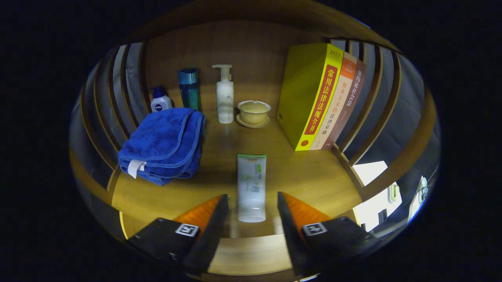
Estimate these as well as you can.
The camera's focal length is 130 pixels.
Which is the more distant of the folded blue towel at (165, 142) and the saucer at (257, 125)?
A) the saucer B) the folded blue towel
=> A)
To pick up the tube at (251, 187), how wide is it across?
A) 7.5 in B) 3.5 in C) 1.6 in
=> C)
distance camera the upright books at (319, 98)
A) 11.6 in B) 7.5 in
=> B)
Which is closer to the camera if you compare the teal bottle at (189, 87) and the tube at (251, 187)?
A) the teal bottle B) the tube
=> B)
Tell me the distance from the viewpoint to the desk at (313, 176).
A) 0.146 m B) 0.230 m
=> B)
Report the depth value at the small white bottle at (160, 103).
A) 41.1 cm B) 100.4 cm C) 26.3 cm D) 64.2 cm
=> C)
